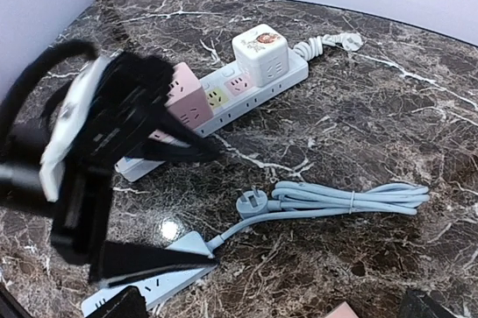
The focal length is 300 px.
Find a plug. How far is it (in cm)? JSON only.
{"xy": [252, 201], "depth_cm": 32.7}
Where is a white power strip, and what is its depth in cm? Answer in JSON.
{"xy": [162, 286], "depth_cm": 28.7}
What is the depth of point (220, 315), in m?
0.29
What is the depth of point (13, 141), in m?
0.13
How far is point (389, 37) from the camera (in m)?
0.49
